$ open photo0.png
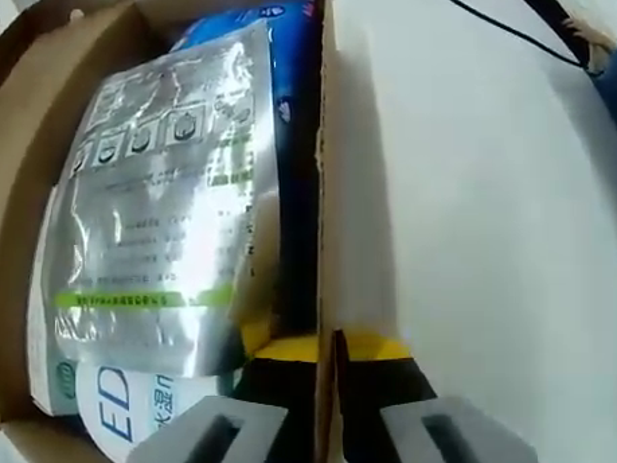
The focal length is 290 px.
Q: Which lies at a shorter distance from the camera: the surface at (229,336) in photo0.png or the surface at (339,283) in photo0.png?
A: The surface at (229,336) in photo0.png is closer.
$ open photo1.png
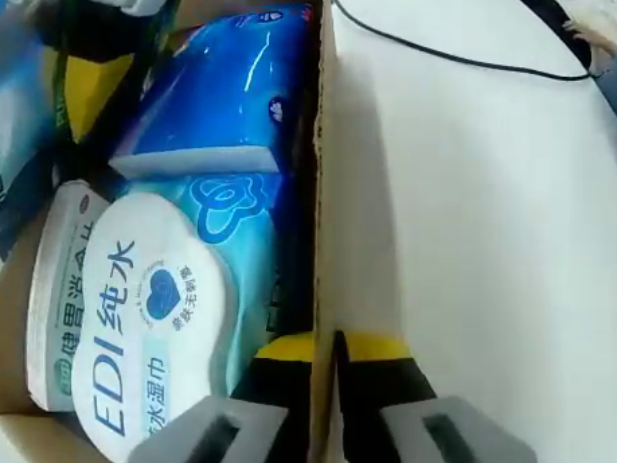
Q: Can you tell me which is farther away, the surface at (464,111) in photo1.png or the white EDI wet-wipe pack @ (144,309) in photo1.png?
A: It would be the surface at (464,111) in photo1.png.
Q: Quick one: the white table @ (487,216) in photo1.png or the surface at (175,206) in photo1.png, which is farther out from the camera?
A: That would be the white table @ (487,216) in photo1.png.
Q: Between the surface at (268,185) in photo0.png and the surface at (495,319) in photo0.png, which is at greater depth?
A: The surface at (495,319) in photo0.png is deeper.
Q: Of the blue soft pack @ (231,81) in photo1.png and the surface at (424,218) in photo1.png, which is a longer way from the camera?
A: I'd go with the surface at (424,218) in photo1.png.
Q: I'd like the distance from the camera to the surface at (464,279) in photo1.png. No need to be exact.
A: I'd say 13 centimeters.
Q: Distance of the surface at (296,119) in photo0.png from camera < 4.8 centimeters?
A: nope
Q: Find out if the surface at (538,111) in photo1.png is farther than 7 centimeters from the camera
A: yep
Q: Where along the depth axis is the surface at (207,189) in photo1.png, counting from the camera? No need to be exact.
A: Roughly 11 centimeters.
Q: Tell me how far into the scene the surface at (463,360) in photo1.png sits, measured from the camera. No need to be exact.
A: 11 centimeters.
